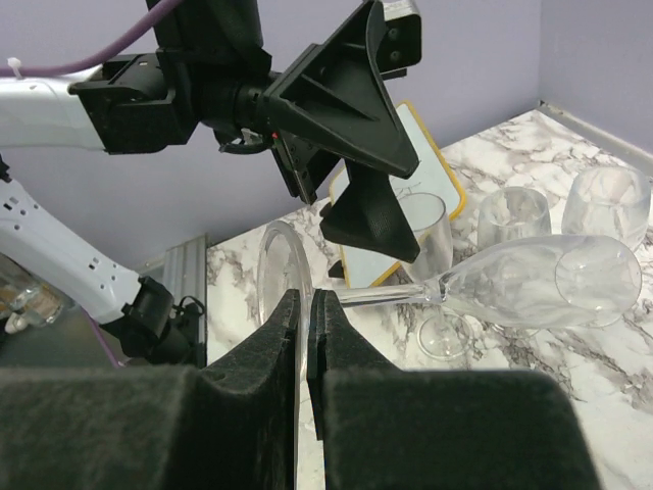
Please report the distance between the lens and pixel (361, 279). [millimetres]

558

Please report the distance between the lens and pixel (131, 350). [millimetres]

543

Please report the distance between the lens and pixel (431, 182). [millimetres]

522

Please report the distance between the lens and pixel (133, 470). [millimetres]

30

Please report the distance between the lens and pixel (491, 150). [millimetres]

729

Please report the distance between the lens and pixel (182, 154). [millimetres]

724

